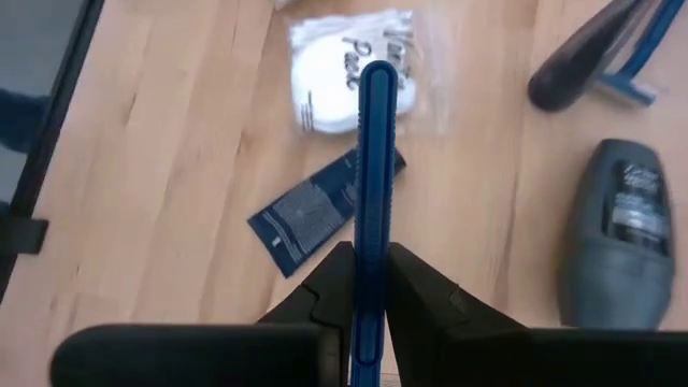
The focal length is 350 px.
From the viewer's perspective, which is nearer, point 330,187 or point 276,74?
point 330,187

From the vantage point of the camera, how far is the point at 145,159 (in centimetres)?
24.9

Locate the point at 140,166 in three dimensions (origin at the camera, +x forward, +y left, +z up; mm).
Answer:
(248, 144, 21)

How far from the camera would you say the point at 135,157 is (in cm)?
25.0

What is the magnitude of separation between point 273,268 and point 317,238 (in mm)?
36

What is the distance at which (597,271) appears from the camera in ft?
0.53

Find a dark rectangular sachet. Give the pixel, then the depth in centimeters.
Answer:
[323, 209], 21.0 centimeters

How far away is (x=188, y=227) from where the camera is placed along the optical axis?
0.768 feet

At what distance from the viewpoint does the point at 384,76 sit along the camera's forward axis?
0.09m

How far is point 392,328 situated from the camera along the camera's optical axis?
9.1 centimetres

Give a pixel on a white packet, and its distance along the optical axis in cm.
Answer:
[346,68], 21.6 cm

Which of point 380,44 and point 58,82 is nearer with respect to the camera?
point 380,44

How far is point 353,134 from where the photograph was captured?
0.753ft

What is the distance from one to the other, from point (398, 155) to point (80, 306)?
236 millimetres

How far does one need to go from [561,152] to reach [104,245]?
307mm

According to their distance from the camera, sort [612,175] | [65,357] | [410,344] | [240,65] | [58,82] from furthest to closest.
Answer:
[58,82] > [240,65] > [612,175] > [410,344] > [65,357]

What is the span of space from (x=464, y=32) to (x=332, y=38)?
0.296 ft

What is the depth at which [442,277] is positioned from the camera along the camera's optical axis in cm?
8.0

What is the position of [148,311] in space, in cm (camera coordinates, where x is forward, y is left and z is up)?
(22.7, 12.6, -7.6)
